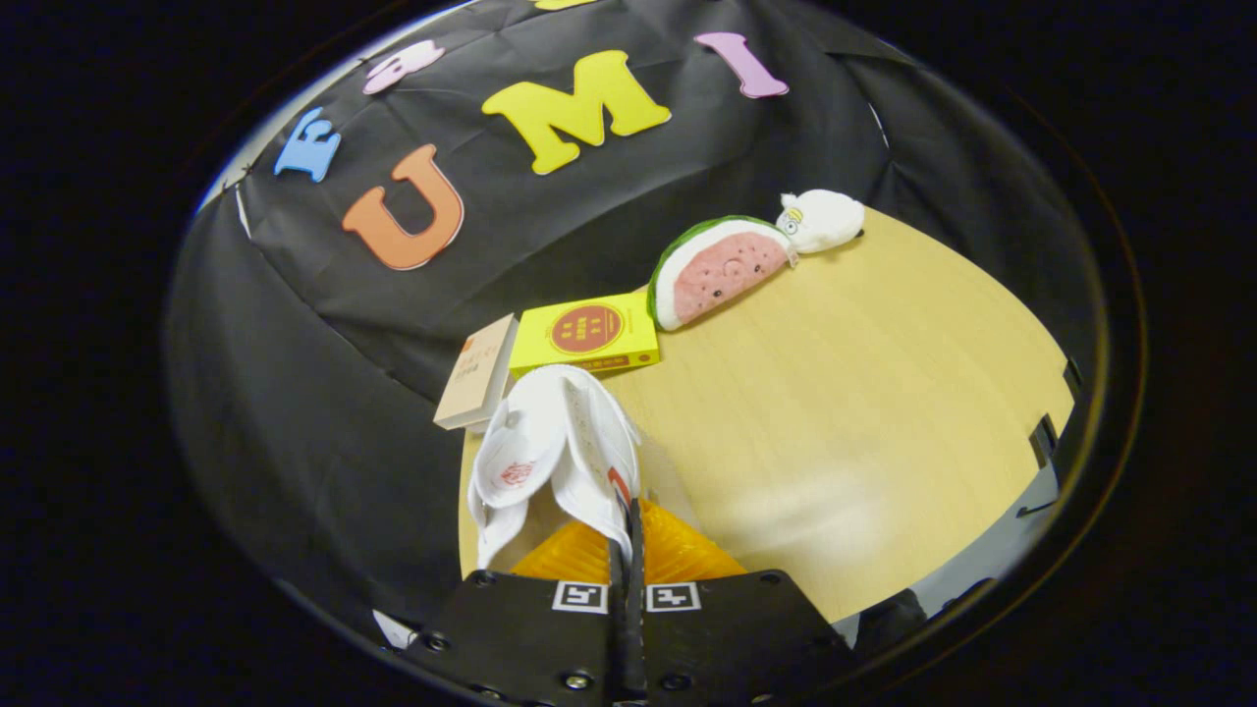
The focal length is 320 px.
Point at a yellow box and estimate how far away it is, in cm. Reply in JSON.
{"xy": [591, 335], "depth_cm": 53.1}
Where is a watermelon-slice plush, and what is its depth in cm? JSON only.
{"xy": [731, 251], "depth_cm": 47.1}
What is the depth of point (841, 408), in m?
0.34
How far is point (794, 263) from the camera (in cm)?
52.8
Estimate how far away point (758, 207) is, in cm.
69.1
